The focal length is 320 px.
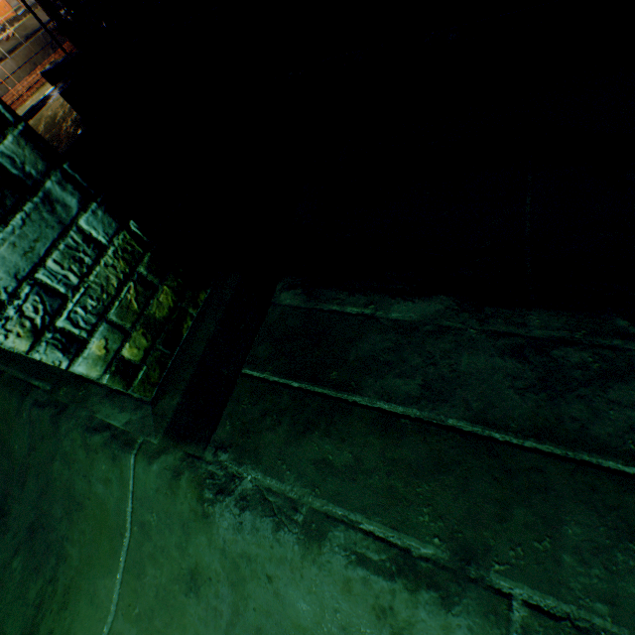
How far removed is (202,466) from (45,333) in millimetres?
640

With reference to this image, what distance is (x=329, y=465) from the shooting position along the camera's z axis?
958mm

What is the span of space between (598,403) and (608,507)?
0.24 metres

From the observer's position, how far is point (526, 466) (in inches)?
31.5

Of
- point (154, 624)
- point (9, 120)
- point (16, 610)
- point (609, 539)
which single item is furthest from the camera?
point (16, 610)

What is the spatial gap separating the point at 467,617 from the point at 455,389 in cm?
52

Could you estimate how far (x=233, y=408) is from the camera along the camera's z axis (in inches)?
45.9

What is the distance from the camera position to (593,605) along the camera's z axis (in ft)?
2.14

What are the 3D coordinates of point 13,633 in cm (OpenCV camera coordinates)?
(-131, 136, 137)

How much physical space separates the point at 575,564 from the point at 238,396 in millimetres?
1017

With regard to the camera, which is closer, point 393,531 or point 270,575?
point 393,531

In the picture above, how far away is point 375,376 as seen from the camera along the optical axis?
1045mm

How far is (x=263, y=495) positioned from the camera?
98cm

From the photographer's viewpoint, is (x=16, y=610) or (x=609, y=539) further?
(x=16, y=610)

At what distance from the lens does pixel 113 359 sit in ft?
2.92

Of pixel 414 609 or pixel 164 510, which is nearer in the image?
pixel 414 609

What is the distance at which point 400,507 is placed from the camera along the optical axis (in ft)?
2.78

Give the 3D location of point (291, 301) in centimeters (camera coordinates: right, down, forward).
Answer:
(-11, -7, 132)

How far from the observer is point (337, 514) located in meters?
0.89

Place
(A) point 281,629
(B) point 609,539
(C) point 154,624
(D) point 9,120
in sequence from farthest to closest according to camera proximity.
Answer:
(C) point 154,624 → (A) point 281,629 → (B) point 609,539 → (D) point 9,120

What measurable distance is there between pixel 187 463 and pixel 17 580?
119cm

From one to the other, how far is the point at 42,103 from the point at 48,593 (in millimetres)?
8706

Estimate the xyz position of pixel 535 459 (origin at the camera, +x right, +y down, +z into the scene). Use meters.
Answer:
(0.55, 0.36, 0.80)
